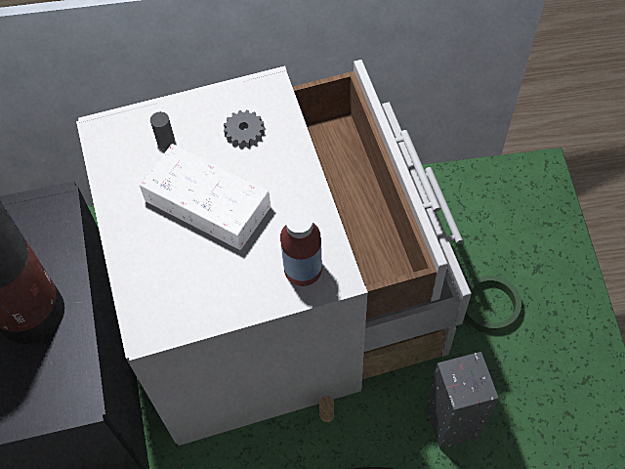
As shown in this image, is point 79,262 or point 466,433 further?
point 466,433

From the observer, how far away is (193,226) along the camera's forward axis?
3.718 feet

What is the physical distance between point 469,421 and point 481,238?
14.88 inches

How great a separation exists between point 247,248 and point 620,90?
1973mm

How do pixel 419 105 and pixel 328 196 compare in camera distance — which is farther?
pixel 419 105

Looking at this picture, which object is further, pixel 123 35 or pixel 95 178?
pixel 123 35

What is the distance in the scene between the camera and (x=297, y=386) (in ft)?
4.253

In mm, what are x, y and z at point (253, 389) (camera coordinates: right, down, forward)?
(-83, 218, 1253)

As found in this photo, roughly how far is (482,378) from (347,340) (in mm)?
191

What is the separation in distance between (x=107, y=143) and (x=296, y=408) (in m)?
0.501

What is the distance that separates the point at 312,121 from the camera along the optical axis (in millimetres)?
1349

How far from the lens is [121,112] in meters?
1.225

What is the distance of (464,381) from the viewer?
1.204 meters

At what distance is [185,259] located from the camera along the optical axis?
1.112 meters

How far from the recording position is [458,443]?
4.430 ft

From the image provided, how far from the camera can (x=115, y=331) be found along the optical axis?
1.310 metres

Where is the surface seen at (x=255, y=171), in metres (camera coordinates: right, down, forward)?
(-0.075, -0.083, 1.172)

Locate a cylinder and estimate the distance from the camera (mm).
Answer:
(326, 408), 1329 mm
